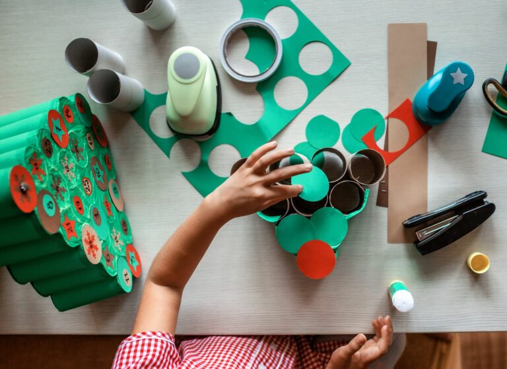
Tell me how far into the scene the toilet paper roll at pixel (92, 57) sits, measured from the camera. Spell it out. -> Sixty-six centimetres
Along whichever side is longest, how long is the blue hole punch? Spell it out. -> Nine centimetres
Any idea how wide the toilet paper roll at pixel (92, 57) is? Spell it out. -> Four centimetres
